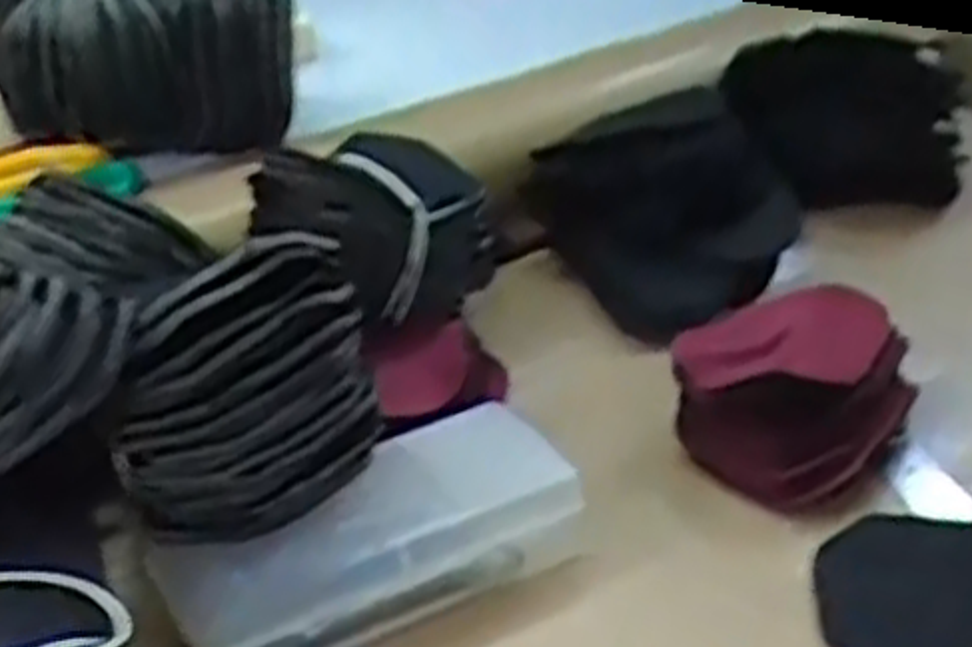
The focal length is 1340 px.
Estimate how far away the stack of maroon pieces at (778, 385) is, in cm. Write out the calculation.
Opposite edges: (678, 398), (916, 398)
Real span ≈ 11.0 cm
Span in pixels = 916 − 678 = 238 px
Distance = focal length × real span / span in pixels = 1340 × 11.0 / 238 = 61.9 cm
